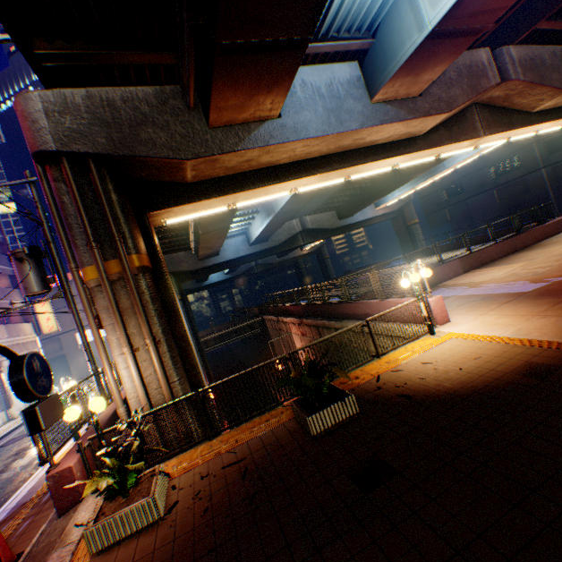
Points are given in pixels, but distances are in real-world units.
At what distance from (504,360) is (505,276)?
910 cm

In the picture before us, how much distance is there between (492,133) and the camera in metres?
12.9

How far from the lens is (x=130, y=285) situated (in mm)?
7065

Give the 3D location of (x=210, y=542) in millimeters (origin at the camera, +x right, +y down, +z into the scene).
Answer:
(-955, 3551, 3882)

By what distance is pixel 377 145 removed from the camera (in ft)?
36.2

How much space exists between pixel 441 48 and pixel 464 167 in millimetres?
39076

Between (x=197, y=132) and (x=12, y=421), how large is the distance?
2453 centimetres

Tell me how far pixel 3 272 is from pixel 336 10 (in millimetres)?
30431

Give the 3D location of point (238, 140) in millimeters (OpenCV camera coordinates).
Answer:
(-1185, -3919, 7948)

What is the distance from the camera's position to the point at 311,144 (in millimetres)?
9044

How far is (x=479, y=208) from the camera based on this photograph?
39.5 m

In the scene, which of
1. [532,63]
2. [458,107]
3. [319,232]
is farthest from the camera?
[319,232]

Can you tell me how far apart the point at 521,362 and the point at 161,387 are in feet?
26.5

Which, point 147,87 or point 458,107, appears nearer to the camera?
point 147,87

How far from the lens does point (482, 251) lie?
17.4 meters

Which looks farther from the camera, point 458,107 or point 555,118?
point 555,118

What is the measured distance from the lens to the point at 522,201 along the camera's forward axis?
114ft

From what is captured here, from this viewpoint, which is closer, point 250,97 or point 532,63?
point 250,97

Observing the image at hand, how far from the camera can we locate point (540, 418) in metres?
4.12

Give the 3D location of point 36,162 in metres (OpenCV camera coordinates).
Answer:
(-6.38, -3.09, 7.42)

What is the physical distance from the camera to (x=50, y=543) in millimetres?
4998

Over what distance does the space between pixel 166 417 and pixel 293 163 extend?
28.6 feet

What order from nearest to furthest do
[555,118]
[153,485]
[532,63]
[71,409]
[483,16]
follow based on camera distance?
[153,485]
[71,409]
[483,16]
[532,63]
[555,118]
